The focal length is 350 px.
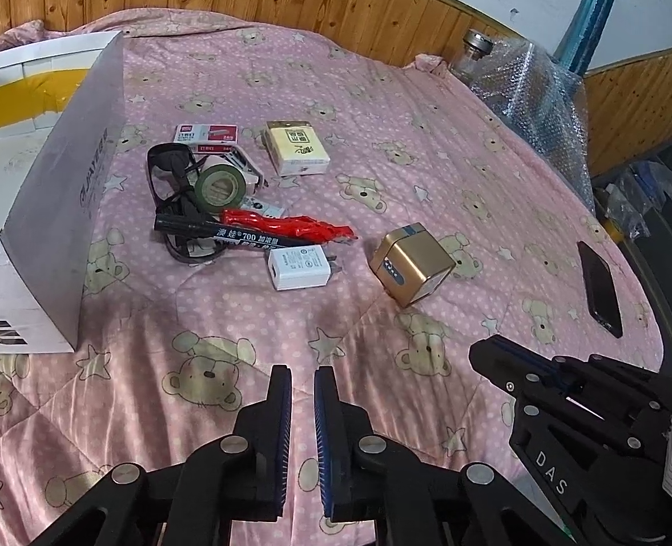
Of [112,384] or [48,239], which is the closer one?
[48,239]

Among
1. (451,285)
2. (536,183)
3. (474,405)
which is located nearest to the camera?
(474,405)

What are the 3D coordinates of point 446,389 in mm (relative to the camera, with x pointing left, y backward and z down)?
(-92, -266, 93)

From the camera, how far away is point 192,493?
56 mm

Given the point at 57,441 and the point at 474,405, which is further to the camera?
the point at 474,405

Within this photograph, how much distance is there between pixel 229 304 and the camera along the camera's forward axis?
250mm

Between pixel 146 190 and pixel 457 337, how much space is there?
1.044 ft

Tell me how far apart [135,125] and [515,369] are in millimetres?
440

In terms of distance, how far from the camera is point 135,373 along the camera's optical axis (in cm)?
19.2

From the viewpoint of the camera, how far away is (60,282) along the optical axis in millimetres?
171

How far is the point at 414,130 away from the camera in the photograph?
1.694ft

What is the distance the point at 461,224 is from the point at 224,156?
0.920ft

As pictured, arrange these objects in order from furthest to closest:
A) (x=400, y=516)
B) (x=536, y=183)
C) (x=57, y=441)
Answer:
(x=536, y=183), (x=57, y=441), (x=400, y=516)

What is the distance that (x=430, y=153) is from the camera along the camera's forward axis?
0.488 meters

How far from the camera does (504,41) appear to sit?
69.7cm

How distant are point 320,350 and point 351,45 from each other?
0.720 meters

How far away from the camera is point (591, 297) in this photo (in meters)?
0.424

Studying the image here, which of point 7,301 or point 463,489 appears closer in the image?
point 463,489

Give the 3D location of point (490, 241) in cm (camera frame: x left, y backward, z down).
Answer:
(-19.3, -40.7, -3.9)

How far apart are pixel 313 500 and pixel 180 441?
0.291 feet

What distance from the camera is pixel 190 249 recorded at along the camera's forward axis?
0.838 feet

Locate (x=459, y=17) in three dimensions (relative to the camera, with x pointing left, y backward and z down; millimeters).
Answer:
(-318, -651, -618)

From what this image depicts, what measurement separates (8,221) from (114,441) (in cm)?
14.1
